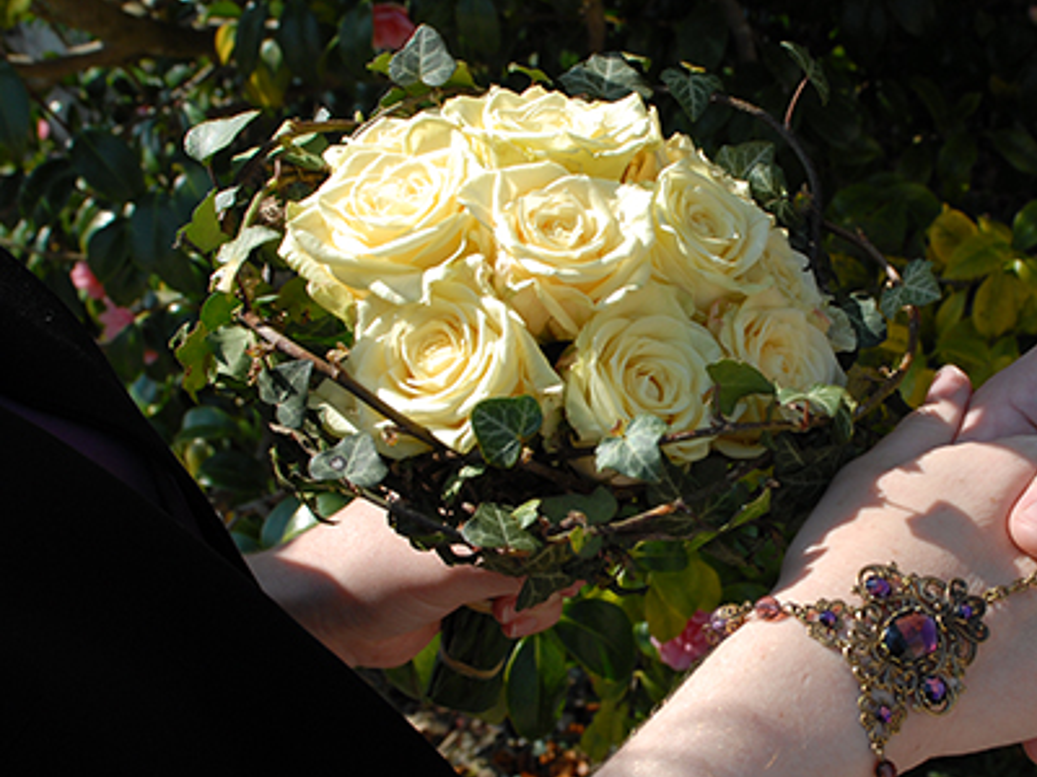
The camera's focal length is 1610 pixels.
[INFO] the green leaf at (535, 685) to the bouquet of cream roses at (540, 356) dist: 33.3 centimetres
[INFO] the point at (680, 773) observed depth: 53.2 centimetres
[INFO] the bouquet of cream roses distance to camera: 52.4 centimetres
